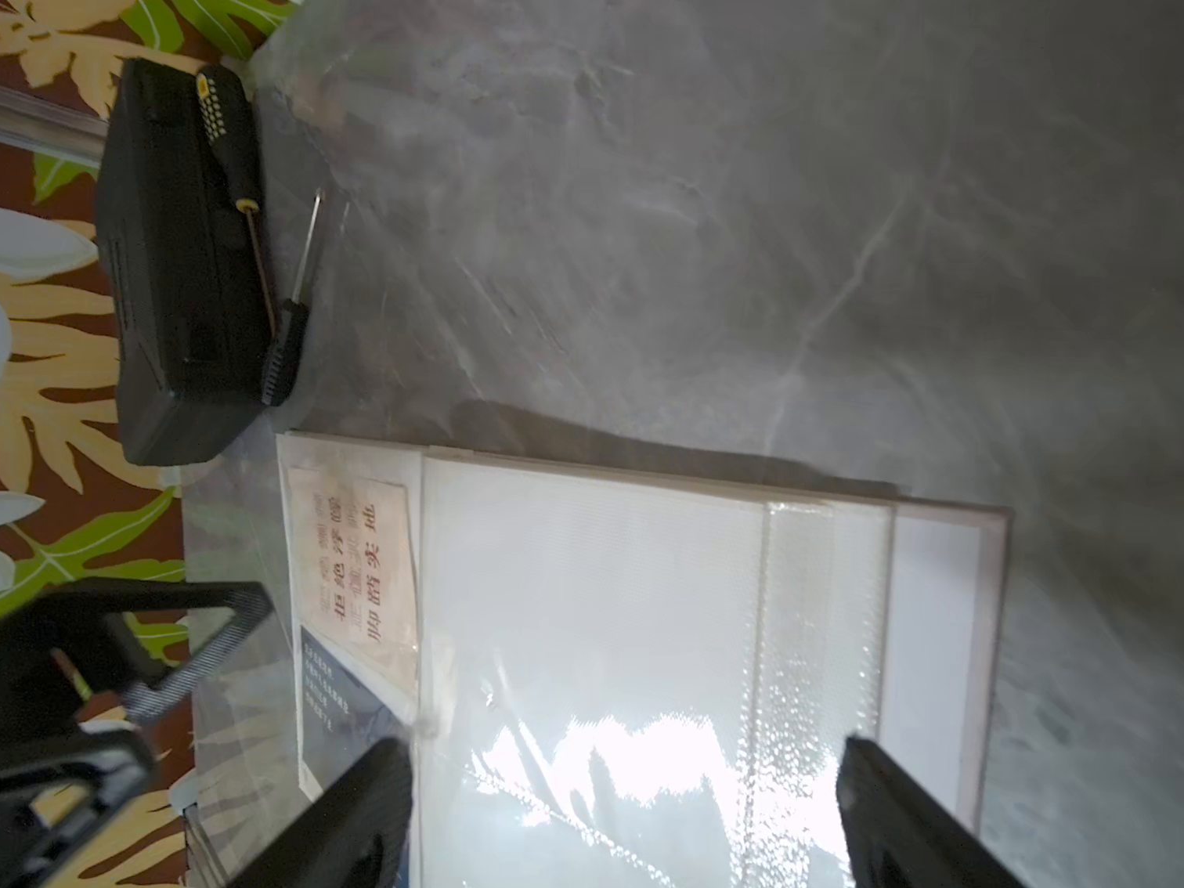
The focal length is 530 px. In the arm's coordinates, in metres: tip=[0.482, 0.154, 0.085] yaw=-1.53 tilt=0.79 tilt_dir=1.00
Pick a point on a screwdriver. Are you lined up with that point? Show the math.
Screwdriver: pixel (282, 363)
Spot straight below the gripper: (767, 663)
Gap right in the picture: about -0.338 m
Gap up in the picture: about 0.102 m
Picture right, in the arm's axes = (cos(yaw), sin(yaw)) = (cos(-1.53), sin(-1.53)) = (0.041, -0.999)
Picture up, in the arm's axes = (-sin(yaw), cos(yaw)) = (0.999, 0.041)
Move = gap right * picture right + gap up * picture up = -0.338 * (0.041, -0.999) + 0.102 * (0.999, 0.041) = (0.088, 0.342) m
Target = tip + move = (0.482, 0.154) + (0.088, 0.342) = (0.570, 0.496) m
Distance to move = sqrt(0.088^2 + 0.342^2) = 0.353 m
Lined up (within 0.02 m)? 0.353 >= 0.02, so no
